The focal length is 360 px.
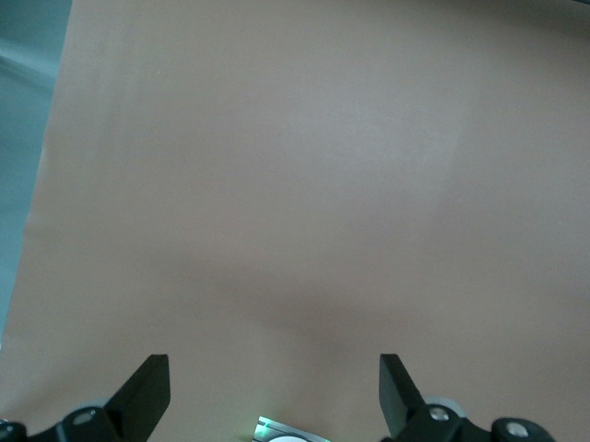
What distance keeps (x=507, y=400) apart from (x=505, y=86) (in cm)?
58.9

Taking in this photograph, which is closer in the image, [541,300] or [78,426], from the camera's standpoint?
[78,426]

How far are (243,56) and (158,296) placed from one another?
0.501 meters

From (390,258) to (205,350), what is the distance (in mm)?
416

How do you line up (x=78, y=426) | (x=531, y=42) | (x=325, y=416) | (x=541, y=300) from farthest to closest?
(x=325, y=416) > (x=541, y=300) > (x=531, y=42) > (x=78, y=426)

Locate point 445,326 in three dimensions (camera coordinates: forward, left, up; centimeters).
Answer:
(68.0, -28.3, -19.4)

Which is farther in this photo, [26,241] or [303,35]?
[26,241]

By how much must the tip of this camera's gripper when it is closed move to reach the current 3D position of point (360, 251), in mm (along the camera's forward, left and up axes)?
(516, -130, 11)

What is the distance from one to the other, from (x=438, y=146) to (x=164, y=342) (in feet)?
2.170

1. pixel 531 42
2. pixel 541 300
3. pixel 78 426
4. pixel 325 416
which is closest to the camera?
pixel 78 426

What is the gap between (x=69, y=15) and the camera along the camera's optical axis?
0.687m

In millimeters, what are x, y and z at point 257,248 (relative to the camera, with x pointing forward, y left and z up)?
(698, 78, -45)

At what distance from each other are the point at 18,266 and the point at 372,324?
743 mm

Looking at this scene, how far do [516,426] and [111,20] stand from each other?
33.32 inches

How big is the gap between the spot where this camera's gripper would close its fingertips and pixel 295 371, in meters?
0.598

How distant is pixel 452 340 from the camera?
682 mm

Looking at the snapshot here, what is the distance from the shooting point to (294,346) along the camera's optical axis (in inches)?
27.96

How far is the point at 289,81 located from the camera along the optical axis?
2.171 feet

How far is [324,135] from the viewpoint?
0.666 metres

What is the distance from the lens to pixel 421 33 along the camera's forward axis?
0.634 m

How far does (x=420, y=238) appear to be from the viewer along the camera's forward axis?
0.669m

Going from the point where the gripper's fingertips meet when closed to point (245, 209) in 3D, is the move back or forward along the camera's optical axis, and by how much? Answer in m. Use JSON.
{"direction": "forward", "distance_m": 0.528}

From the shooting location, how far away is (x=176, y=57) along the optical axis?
26.60 inches

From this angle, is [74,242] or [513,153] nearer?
[513,153]

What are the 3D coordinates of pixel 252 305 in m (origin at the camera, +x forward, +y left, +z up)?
(0.710, 0.091, -0.159)

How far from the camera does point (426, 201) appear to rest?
661 millimetres

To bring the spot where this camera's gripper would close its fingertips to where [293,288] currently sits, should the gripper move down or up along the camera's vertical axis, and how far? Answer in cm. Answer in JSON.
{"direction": "down", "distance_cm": 6.2}
